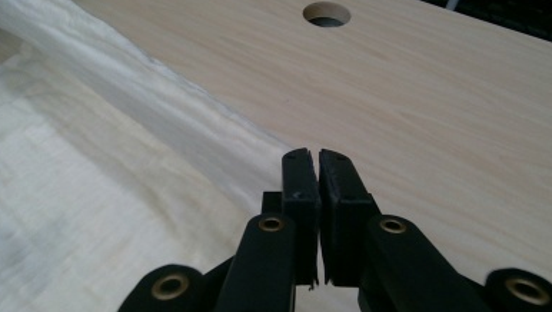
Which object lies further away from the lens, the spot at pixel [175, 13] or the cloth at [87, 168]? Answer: The spot at pixel [175, 13].
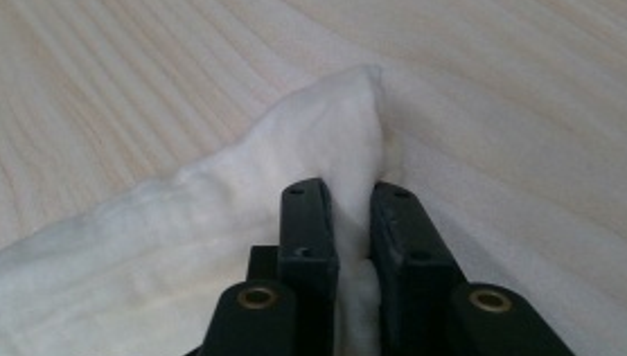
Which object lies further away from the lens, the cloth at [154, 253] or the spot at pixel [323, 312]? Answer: The cloth at [154, 253].
